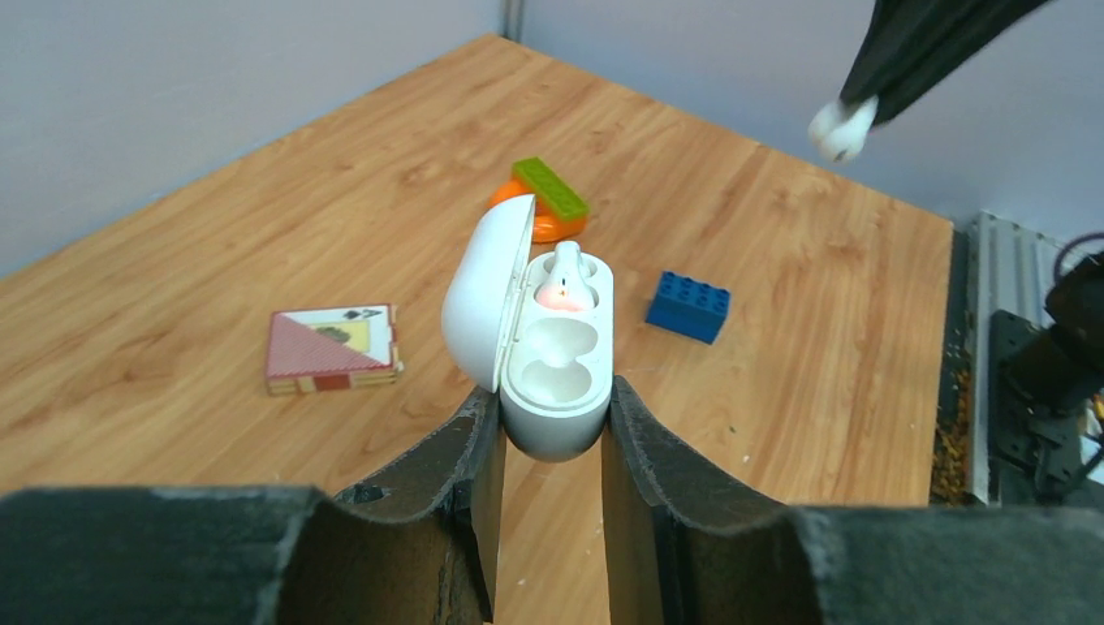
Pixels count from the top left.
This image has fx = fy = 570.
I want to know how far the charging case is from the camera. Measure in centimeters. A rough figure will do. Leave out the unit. 12
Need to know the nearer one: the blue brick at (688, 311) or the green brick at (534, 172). blue brick
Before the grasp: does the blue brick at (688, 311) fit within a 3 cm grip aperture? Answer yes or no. No.
